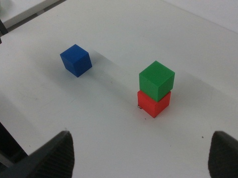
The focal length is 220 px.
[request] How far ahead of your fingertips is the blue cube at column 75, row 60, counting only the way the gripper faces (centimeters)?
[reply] 41.8 centimeters ahead.
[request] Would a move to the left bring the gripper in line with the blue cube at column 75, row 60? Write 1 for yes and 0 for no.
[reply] 1
